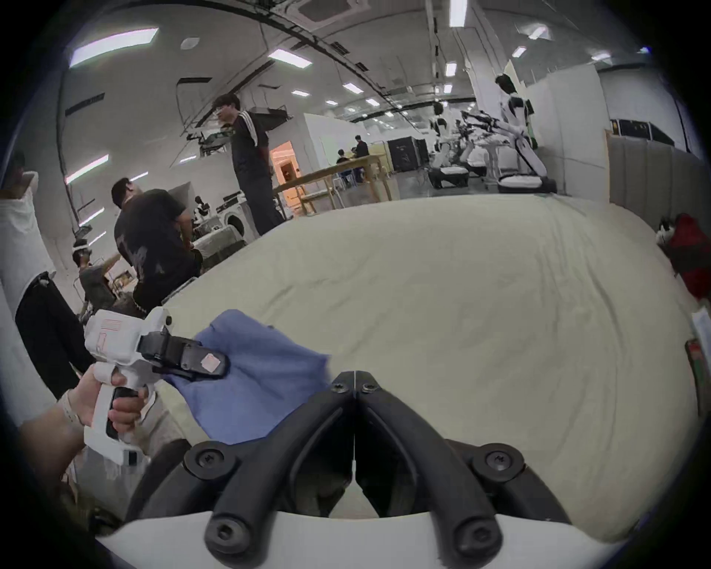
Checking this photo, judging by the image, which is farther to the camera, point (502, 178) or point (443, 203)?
point (502, 178)

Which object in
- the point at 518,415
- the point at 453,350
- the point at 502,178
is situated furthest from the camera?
the point at 502,178

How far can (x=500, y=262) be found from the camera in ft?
1.133

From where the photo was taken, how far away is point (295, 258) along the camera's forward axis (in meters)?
0.646

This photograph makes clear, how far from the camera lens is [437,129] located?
2682 millimetres

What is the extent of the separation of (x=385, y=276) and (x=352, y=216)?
24.13 inches

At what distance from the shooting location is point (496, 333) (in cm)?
22.6

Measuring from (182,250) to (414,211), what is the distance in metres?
1.316

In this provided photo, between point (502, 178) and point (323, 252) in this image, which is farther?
point (502, 178)

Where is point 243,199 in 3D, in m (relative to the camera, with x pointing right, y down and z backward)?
(-1.389, -1.053, -2.231)

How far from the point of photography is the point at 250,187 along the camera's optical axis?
1.316m

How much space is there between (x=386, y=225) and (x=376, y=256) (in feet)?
0.820

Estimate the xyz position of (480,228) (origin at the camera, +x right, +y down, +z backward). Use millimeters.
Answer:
(341, -156, -497)

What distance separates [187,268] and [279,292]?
105.0cm

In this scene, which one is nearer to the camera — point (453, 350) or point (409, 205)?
point (453, 350)

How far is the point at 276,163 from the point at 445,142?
6.456 metres

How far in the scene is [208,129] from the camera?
4.518m

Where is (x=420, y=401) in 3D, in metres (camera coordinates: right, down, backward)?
(0.067, 0.120, -0.188)

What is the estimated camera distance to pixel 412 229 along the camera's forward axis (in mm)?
596

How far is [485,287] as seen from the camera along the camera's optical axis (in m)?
0.304

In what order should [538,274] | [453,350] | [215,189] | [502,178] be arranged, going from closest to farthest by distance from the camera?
[453,350], [538,274], [502,178], [215,189]

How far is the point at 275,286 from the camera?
0.508 meters

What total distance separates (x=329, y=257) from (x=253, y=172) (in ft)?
4.008
